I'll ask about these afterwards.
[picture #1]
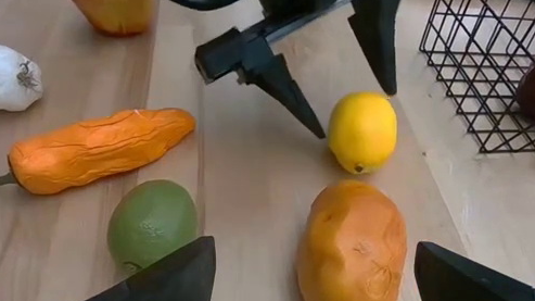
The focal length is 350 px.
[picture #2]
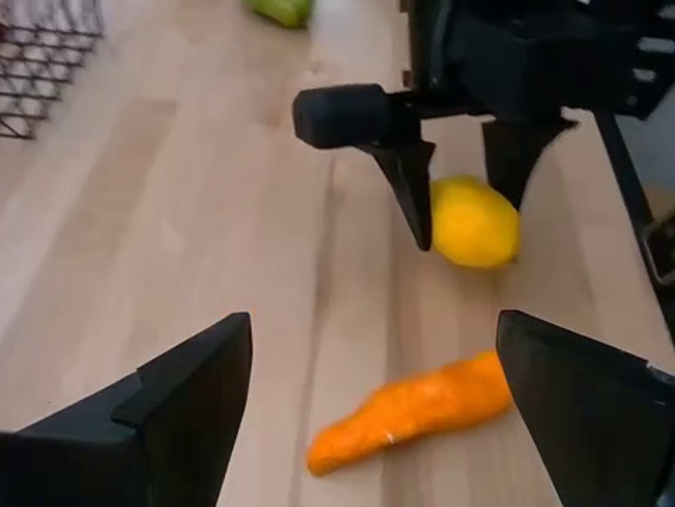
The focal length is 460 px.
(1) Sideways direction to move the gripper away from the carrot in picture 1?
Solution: Right
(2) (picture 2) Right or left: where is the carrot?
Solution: Right
